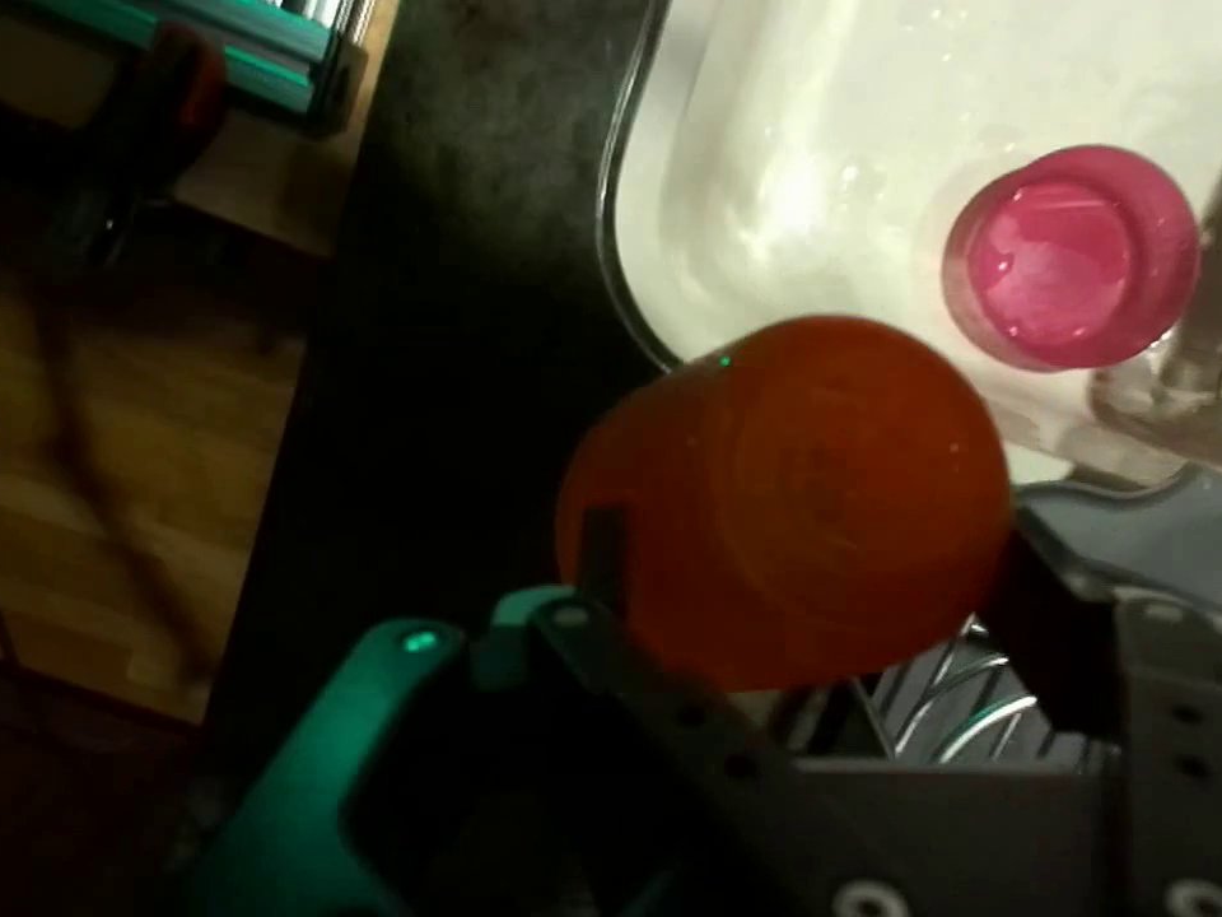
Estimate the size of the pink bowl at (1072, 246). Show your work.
Actual size ≈ 12.1 cm
Edges: (1024, 168), (1121, 361)
Apparent size = √((1121 - 1024)² + (361 - 168)²) = 216 px
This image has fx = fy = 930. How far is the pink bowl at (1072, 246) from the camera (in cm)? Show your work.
Distance from the camera = focal length · actual size / apparent size = 930 · 12.1 / 216 = 52.1 cm
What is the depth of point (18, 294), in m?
1.271
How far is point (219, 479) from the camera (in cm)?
131.2
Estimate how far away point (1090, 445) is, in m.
0.537
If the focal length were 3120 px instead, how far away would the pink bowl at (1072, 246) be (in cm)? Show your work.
Distance from the camera = focal length · actual size / apparent size = 3120 · 12.1 / 216 = 174.8 cm
